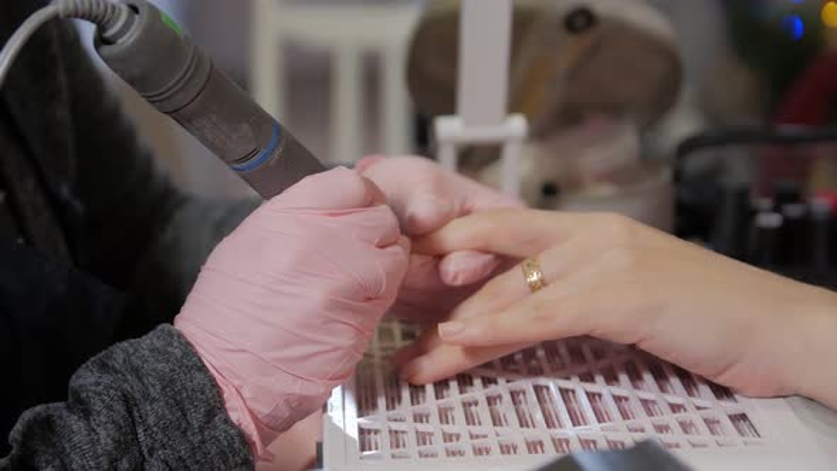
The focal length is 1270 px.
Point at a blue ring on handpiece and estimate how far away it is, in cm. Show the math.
Position in the image: (263, 155)
Endpoints: (239, 172), (281, 134)
Size in the image = √((281 − 239)² + (172 − 134)²) = 57 px
Real size ≈ 2.5 cm
Distance = focal length × real size ÷ size in the image = 1270 × 2.5 ÷ 57 = 55.7 cm
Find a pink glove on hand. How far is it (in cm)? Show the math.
Position in the image: (294, 300)
Endpoints: (229, 413), (365, 180)
Size in the image = √((365 − 229)² + (413 − 180)²) = 270 px
Real size ≈ 11.7 cm
Distance = focal length × real size ÷ size in the image = 1270 × 11.7 ÷ 270 = 55.0 cm
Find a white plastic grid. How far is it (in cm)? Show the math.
Position in the image: (542, 406)
Endpoints: (358, 403), (769, 429)
Size in the image = √((769 − 358)² + (429 − 403)²) = 412 px
Real size ≈ 18.0 cm
Distance = focal length × real size ÷ size in the image = 1270 × 18.0 ÷ 412 = 55.5 cm
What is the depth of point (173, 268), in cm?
76.9
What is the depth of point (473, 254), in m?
0.610
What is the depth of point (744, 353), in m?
0.555
